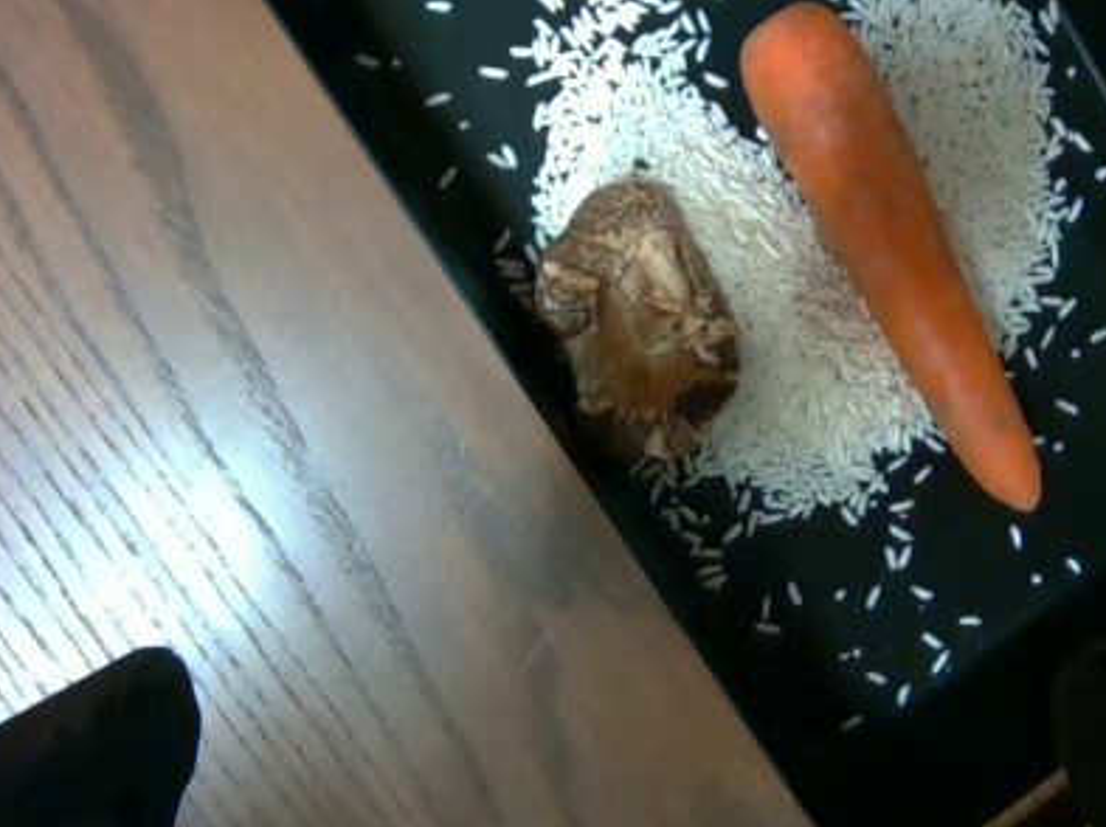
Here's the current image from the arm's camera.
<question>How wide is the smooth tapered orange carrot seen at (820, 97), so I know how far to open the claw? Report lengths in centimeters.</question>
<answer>2.3 cm.</answer>
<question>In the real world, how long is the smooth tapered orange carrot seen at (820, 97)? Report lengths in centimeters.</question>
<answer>13.6 cm.</answer>
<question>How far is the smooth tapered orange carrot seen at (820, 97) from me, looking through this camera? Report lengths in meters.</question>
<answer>0.209 m.</answer>
